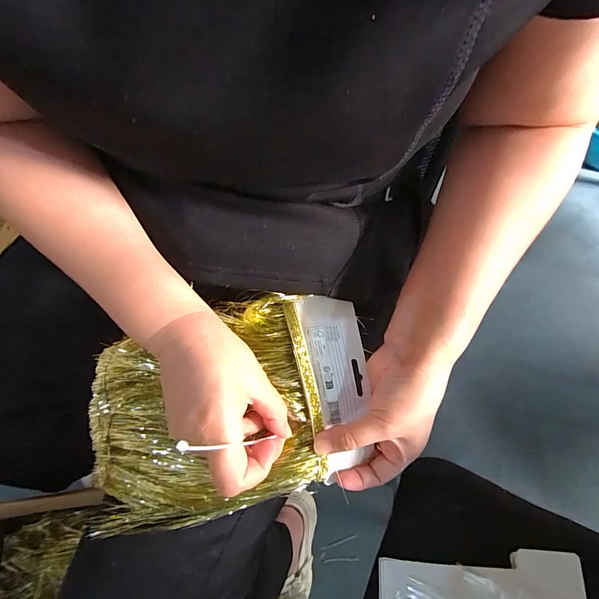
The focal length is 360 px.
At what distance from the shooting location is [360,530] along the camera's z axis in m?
0.717

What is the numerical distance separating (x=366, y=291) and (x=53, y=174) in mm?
265

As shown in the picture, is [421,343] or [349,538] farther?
[349,538]

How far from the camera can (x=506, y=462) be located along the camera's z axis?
825 millimetres

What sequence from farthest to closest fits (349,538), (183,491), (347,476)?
(349,538)
(347,476)
(183,491)

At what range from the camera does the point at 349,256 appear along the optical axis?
0.319 metres

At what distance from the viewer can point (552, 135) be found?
27.2 centimetres

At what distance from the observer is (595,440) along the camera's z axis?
34.20 inches

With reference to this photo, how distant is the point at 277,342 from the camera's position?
0.979ft

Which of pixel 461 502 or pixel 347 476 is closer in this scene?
pixel 347 476

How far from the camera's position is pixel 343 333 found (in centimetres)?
32.5

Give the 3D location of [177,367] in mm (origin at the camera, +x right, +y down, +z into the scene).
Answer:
(-82, 47, 234)

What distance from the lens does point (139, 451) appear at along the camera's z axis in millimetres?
260

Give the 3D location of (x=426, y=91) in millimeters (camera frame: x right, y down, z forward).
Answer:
(60, -98, 178)

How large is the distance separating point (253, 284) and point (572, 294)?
1.232 m

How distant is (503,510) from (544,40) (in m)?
0.424

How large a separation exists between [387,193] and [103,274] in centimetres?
25.5

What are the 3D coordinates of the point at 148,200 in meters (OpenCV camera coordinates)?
(-0.120, -0.076, 0.285)

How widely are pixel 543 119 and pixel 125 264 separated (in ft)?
1.015

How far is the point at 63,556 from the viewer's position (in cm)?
55.8

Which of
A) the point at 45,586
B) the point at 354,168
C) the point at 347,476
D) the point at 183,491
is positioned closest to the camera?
the point at 354,168

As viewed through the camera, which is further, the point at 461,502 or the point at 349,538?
the point at 349,538
